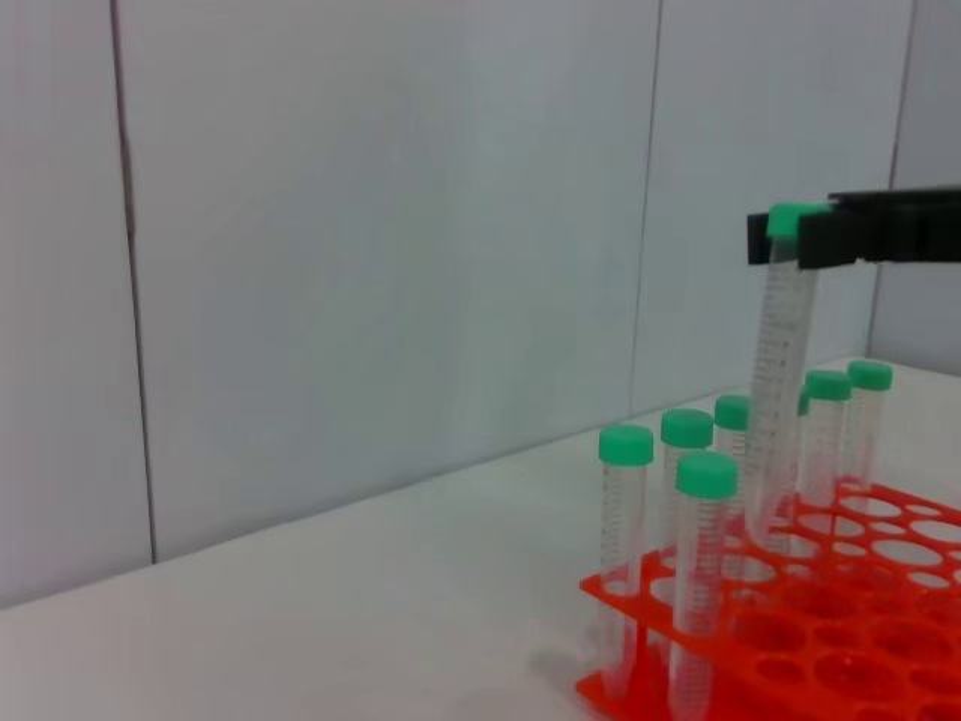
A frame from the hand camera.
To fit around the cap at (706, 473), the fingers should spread 0.020 metres.
